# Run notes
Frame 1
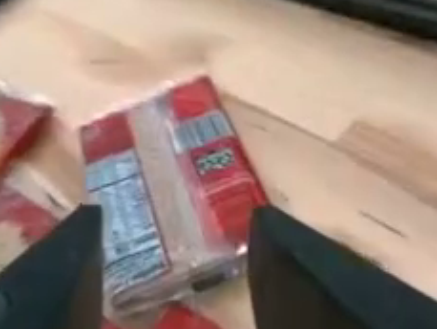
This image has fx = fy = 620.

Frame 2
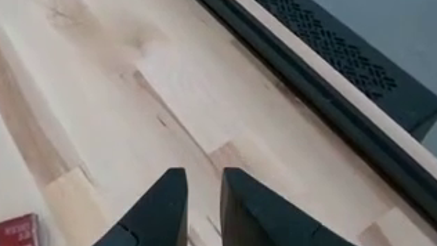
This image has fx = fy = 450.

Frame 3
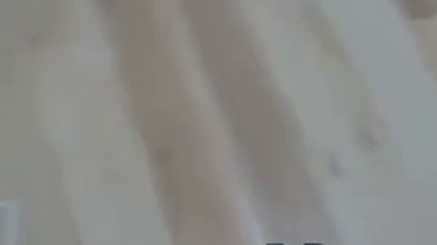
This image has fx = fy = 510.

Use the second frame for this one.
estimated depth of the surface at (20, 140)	0.384 m
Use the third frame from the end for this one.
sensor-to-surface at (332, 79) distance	0.426 m
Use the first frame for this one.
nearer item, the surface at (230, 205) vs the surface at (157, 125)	the surface at (230, 205)
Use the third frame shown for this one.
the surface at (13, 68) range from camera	0.293 m
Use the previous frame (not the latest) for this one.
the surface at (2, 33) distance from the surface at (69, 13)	0.076 m
